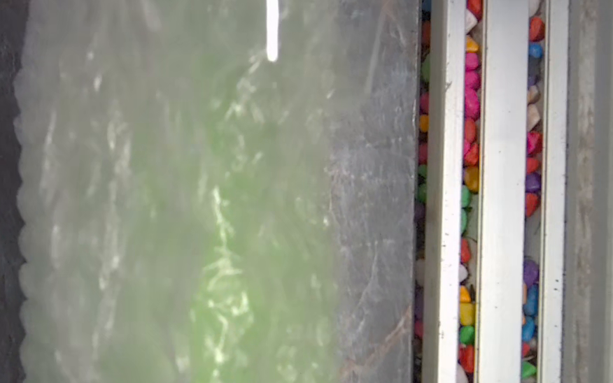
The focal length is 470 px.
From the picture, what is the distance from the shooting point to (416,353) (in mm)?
217

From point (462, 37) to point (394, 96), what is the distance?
0.141ft

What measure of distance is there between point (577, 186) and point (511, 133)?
0.115 ft

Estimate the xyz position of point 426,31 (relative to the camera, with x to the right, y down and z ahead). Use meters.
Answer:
(0.046, -0.062, 0.235)

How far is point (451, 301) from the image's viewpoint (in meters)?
0.224

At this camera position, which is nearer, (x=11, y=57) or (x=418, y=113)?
(x=11, y=57)

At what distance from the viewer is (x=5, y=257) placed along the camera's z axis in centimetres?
15.4

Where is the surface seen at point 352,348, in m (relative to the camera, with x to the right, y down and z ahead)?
(0.018, 0.061, 0.201)

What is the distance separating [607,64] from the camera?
0.856 ft

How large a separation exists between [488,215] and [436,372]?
0.222 ft

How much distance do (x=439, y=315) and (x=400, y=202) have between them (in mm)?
49

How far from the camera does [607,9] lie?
26.5cm

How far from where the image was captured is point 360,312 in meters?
0.204

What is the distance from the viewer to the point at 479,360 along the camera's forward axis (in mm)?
225

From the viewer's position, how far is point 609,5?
0.265m

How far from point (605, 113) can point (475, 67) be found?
60 millimetres

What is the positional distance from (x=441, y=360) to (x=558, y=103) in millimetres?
118

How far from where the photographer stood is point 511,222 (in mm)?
238

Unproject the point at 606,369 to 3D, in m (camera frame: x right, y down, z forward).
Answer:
(0.126, 0.076, 0.243)
